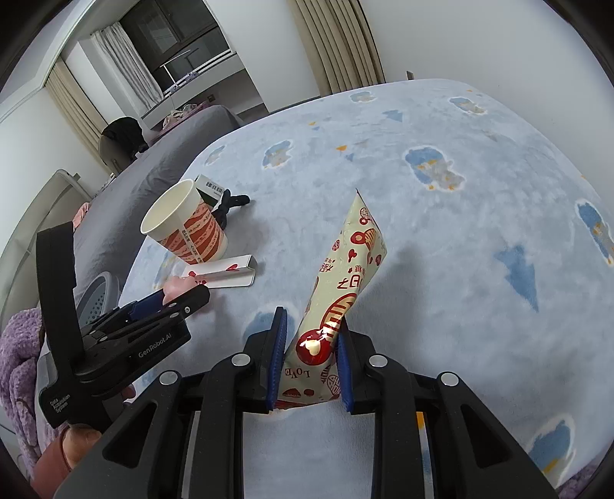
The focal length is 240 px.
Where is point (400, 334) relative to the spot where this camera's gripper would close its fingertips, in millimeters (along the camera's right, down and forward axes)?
(58, 10, 9)

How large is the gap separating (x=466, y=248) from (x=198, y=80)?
2616mm

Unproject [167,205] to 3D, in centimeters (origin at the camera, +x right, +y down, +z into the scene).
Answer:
(-15.4, -6.2, 22.0)

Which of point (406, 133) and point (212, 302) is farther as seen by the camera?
point (406, 133)

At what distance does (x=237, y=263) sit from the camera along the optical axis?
0.207 m

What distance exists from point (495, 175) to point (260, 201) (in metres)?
0.274

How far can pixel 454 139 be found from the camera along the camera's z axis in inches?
8.87

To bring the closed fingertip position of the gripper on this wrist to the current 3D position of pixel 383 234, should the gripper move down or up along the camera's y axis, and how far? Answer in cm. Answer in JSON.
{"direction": "up", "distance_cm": 5.9}

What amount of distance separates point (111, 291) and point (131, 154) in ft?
7.026

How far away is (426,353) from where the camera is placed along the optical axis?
125mm

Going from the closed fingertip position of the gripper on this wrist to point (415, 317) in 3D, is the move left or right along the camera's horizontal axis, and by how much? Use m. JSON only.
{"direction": "right", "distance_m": 0.069}

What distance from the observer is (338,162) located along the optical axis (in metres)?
0.268

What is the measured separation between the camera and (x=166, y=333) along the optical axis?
121mm

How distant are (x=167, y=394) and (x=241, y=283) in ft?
0.520

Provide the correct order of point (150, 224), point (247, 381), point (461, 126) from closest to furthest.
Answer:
point (247, 381) < point (150, 224) < point (461, 126)

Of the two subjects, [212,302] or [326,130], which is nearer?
[212,302]

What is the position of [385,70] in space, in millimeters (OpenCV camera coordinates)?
(565, -1407, 1228)

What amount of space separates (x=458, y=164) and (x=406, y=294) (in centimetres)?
16.4

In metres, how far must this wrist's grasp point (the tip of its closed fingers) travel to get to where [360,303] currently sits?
0.048

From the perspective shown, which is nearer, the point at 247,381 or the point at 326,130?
the point at 247,381

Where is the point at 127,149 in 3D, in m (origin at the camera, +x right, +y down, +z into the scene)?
(-1.679, -1.047, 1.516)

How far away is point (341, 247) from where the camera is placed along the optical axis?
0.405ft

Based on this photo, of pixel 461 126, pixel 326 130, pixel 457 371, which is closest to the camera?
pixel 457 371

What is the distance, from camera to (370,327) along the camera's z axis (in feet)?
0.487

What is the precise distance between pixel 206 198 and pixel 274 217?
0.261 feet

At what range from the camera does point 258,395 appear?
0.064 metres

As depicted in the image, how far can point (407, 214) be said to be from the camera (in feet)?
0.620
